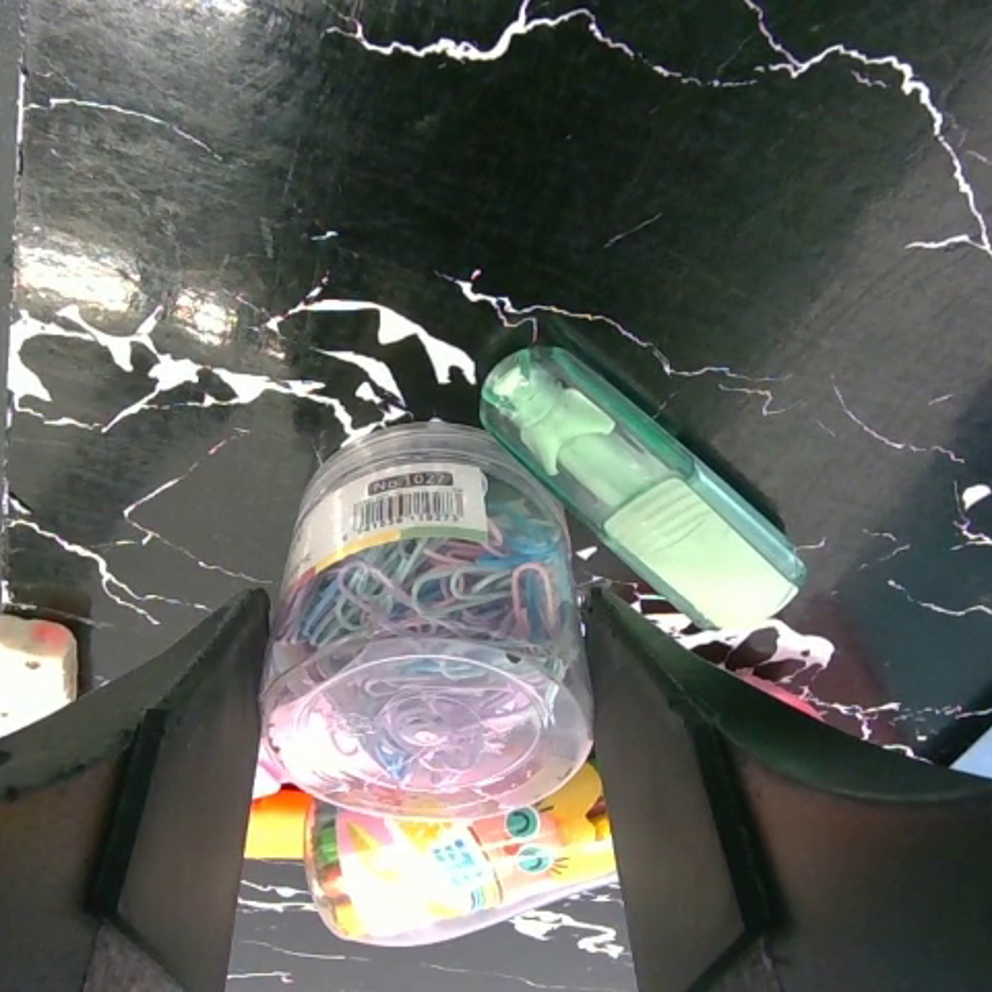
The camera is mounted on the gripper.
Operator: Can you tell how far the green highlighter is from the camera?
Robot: 0.160 metres
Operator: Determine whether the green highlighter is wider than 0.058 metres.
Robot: No
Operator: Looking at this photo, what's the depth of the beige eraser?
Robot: 0.194 metres
